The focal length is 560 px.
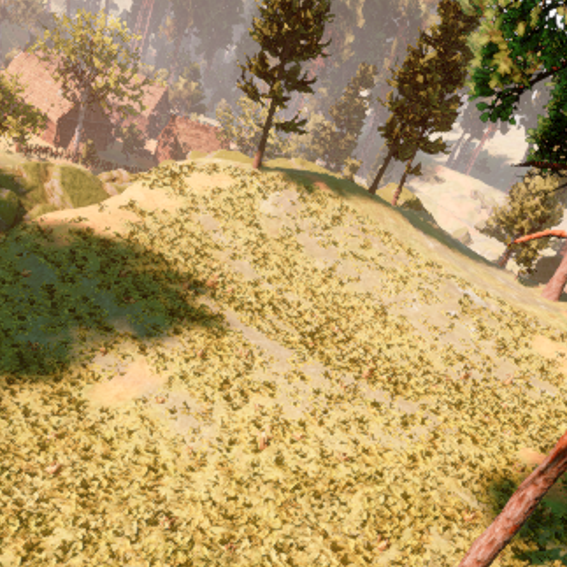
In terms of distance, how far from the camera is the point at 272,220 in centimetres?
3642

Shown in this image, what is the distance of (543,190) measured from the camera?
51169 mm

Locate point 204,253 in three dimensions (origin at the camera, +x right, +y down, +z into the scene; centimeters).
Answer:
(-424, -139, 3259)

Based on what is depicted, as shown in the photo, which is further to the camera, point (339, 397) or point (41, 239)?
point (41, 239)

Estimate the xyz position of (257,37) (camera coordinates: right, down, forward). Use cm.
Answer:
(-129, -1399, 3645)

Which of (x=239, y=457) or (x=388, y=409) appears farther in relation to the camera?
(x=388, y=409)

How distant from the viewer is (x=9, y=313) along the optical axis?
24.1 m

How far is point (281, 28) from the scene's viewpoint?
36893mm

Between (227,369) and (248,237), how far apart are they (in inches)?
537

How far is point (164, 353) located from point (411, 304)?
644 inches

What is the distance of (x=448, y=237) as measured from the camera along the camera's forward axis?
4916 centimetres

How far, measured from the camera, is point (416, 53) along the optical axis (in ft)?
135

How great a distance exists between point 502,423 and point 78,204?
79.3 feet

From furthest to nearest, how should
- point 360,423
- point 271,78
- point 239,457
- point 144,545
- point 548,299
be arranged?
point 548,299, point 271,78, point 360,423, point 239,457, point 144,545

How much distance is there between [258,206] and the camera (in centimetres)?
3669

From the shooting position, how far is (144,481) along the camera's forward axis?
56.8 feet

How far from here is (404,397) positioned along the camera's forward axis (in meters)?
22.0

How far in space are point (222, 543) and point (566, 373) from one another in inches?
939

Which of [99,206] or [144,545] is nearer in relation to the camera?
[144,545]

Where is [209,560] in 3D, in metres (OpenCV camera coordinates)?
(-2.00, 7.54, 14.41)

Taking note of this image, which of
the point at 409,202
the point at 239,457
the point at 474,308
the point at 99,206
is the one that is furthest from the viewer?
the point at 409,202

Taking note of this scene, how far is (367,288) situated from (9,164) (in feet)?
154

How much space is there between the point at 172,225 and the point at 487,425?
67.2ft
